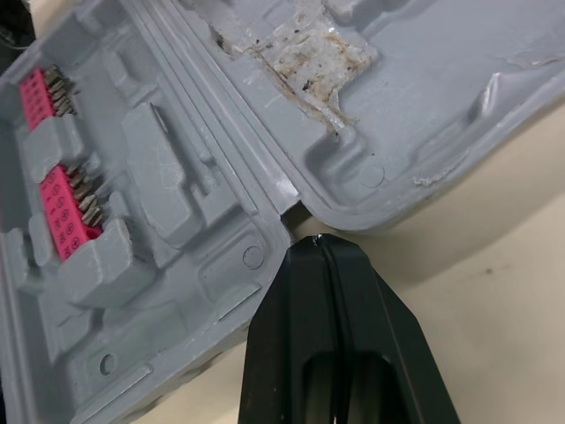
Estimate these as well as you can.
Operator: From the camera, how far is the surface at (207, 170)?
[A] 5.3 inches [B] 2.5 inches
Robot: [A]
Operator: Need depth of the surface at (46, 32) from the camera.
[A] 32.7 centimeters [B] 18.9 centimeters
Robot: [B]
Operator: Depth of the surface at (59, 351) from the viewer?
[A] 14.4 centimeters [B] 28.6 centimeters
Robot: [A]
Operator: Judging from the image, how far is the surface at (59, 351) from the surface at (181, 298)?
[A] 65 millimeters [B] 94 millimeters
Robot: [A]
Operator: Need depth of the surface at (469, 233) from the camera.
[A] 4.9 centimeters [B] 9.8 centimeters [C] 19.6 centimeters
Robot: [B]
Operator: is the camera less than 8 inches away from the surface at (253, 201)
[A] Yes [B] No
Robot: [A]
